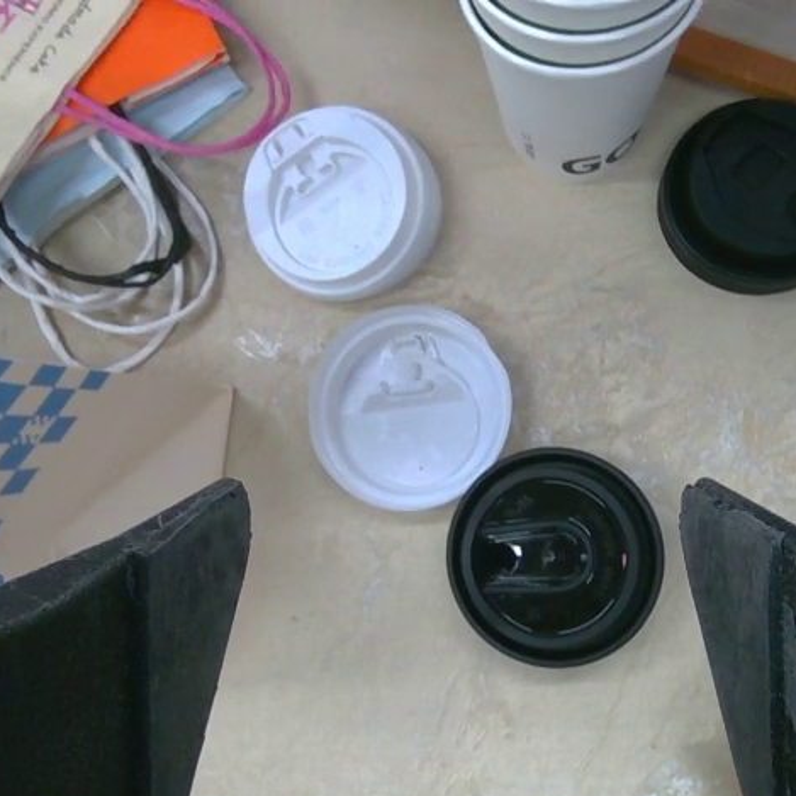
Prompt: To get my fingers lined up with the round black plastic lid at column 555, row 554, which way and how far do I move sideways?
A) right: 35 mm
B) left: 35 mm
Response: A)

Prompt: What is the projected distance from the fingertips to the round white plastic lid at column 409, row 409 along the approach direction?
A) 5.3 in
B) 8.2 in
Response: A)

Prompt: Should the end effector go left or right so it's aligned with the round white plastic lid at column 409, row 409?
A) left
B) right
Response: A)

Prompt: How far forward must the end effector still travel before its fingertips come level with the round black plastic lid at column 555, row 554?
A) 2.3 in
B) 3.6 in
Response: A)

